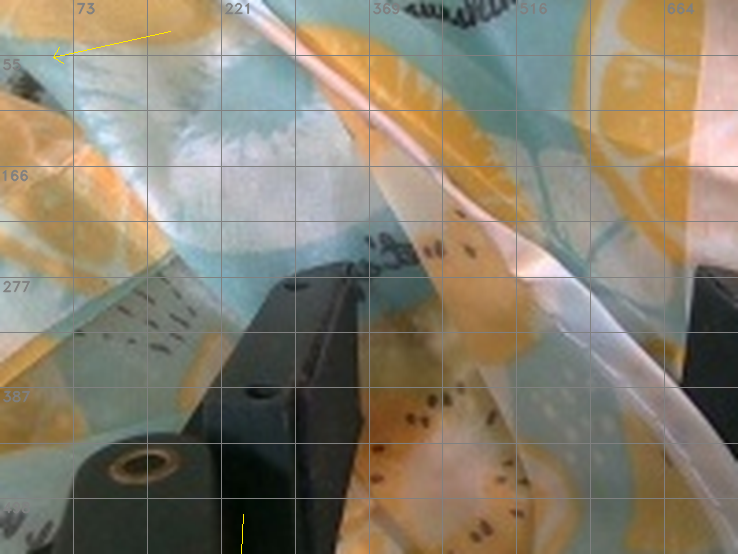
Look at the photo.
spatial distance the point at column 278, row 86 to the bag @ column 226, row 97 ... 0.7 cm
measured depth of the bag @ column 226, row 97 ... 10.4 cm
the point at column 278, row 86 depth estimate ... 10.7 cm
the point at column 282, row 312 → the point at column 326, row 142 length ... 2.4 cm
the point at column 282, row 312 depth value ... 8.3 cm
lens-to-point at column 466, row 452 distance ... 9.1 cm
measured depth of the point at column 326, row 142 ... 9.6 cm
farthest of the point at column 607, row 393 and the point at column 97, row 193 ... The point at column 97, row 193
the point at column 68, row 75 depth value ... 10.3 cm
